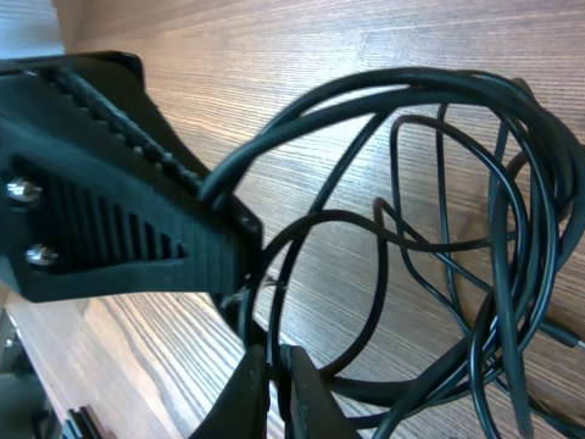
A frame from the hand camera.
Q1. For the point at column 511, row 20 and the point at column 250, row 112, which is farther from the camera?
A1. point at column 250, row 112

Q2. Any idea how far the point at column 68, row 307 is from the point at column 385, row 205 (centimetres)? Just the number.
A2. 49.0

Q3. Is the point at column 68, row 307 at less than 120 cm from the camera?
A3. yep

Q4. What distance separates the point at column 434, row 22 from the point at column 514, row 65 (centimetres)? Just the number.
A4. 6.1

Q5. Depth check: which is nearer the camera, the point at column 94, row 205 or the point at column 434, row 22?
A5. point at column 94, row 205

